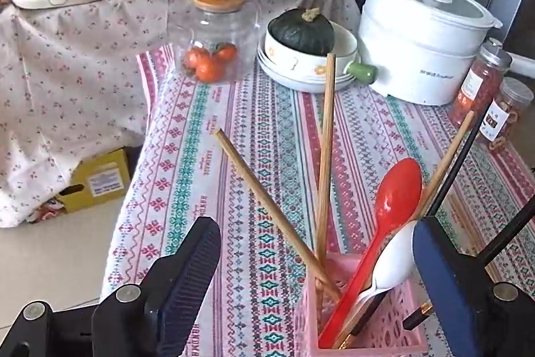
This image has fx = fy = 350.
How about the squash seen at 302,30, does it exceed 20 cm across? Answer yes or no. No.
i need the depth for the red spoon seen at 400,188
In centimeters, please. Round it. Close to 20 cm.
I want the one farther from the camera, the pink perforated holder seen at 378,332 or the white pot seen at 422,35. The white pot is further away.
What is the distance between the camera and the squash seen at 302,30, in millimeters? Roughly 521 mm.
